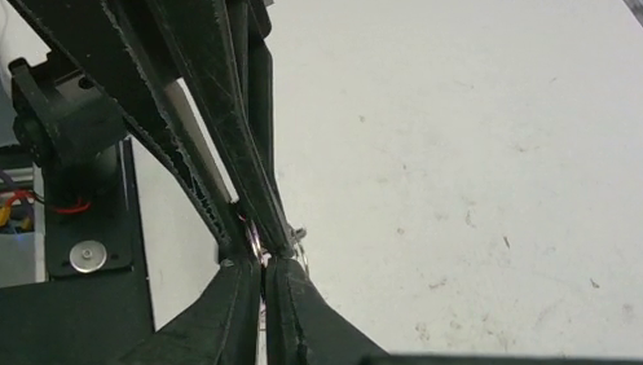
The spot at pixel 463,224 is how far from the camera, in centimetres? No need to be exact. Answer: 57 centimetres
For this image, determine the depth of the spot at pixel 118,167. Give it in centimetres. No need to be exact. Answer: 50 centimetres
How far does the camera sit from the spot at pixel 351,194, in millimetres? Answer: 560 millimetres
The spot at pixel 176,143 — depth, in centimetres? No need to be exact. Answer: 14 centimetres
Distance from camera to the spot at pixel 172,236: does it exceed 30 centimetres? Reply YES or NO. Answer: YES
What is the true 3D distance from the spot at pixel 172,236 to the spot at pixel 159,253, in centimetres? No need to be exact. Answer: 2 centimetres
